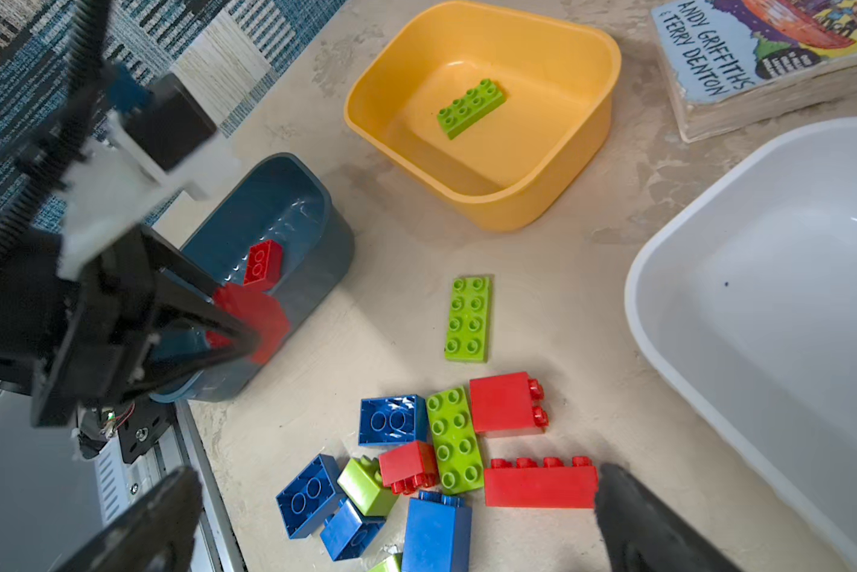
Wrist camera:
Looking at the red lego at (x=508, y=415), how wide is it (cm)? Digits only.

4.2

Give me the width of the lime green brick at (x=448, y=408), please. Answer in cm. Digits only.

3.1

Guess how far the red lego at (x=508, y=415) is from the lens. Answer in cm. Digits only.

26.5

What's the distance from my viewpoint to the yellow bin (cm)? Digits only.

38.3

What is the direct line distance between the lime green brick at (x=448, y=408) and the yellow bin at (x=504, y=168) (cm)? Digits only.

21.0

